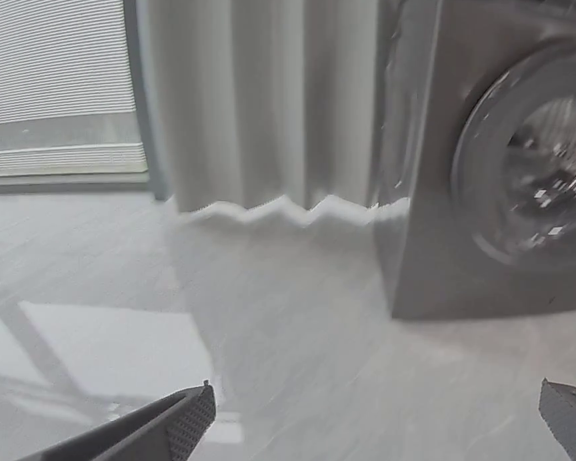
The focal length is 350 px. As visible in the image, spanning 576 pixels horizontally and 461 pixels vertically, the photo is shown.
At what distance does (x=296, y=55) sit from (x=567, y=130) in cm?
73.6

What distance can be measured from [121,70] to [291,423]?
1.272 metres

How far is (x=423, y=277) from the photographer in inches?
27.70

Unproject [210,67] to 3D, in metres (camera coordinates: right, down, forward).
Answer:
(-0.250, -0.488, 0.998)

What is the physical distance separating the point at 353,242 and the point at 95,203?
3.503 ft

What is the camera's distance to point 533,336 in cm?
71.4

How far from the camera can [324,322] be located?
2.742 ft

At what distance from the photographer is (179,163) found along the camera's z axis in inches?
45.15

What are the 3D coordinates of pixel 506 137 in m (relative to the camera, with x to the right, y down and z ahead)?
(0.355, -0.156, 0.483)

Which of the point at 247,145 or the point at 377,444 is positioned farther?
the point at 247,145

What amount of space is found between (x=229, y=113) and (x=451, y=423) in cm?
101.0

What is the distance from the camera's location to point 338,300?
0.894 m

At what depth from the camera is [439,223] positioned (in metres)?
0.621

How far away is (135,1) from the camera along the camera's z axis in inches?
37.31

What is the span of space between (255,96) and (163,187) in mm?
532

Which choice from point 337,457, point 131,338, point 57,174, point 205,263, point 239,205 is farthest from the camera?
point 57,174

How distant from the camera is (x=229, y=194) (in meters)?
1.247

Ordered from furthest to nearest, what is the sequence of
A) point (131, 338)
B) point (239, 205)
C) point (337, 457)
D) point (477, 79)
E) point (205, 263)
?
point (239, 205) → point (205, 263) → point (131, 338) → point (337, 457) → point (477, 79)

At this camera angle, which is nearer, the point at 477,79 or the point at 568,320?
the point at 477,79

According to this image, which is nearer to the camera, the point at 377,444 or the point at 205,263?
the point at 377,444

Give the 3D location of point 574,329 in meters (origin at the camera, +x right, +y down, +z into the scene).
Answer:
(0.752, 0.283, 0.706)

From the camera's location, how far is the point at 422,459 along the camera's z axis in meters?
0.531

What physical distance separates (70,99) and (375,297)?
4.597ft
